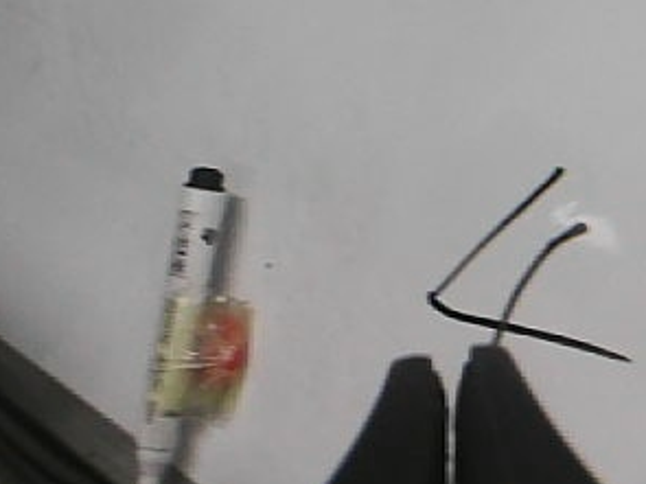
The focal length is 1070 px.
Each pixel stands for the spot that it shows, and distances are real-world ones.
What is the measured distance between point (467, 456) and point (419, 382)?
1.3cm

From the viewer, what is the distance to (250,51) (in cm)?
43.9

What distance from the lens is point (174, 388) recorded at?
0.42 metres

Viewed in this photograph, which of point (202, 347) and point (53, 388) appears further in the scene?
point (53, 388)

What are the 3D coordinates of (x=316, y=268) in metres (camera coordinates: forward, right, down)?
(0.403, -0.002, 0.010)

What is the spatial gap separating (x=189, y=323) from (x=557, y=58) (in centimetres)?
17.3

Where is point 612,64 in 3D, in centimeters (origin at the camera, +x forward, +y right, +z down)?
(31.8, 8.8, -5.4)

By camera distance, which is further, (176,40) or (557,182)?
(176,40)

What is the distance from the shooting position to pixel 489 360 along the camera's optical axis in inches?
4.22

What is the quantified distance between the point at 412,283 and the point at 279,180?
0.08m

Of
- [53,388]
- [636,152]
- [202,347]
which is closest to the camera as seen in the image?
[636,152]

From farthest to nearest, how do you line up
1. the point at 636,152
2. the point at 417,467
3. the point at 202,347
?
the point at 202,347, the point at 636,152, the point at 417,467

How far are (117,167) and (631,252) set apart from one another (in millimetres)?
264

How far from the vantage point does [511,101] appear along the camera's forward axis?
1.130 ft

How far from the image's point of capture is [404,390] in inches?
4.11

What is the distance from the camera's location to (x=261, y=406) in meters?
0.42

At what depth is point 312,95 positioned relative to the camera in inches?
16.22

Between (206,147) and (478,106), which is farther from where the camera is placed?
(206,147)

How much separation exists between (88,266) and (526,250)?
0.24m

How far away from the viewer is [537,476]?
8.6 cm

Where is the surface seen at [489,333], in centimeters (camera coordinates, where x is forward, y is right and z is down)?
(34.5, 5.3, 3.0)

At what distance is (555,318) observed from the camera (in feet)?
1.07
